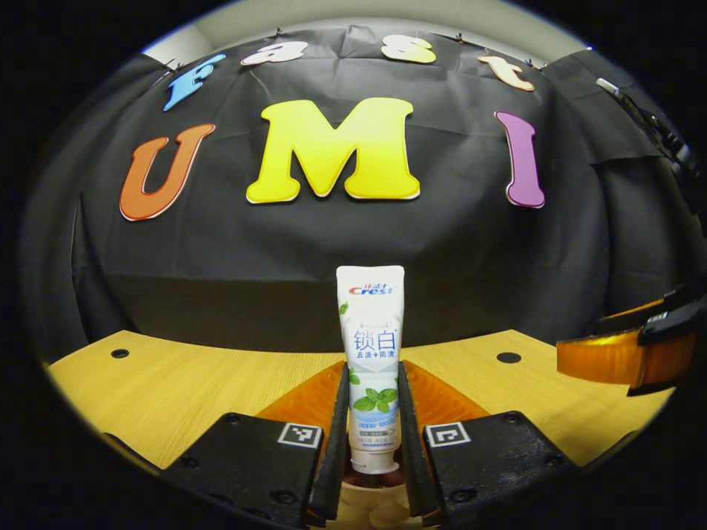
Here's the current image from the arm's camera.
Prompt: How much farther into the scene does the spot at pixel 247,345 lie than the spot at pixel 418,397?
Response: 30.7 cm

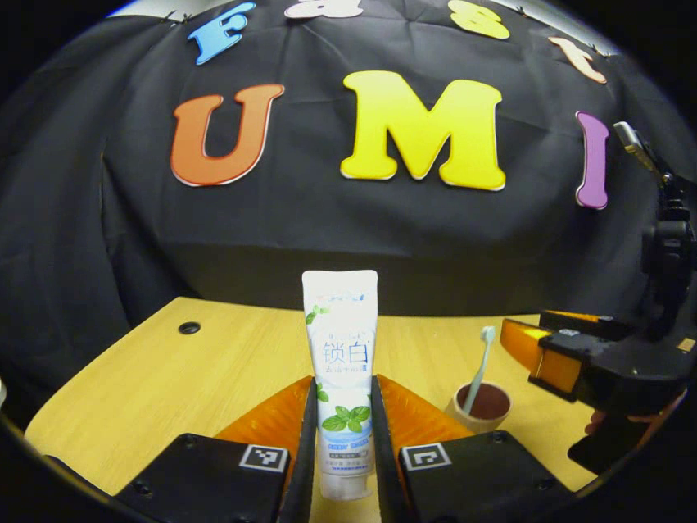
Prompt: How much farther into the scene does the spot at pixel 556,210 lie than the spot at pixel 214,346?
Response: 7.9 cm

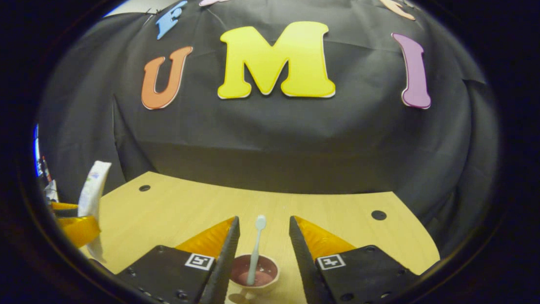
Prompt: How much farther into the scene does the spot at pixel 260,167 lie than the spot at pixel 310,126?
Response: 6.9 cm

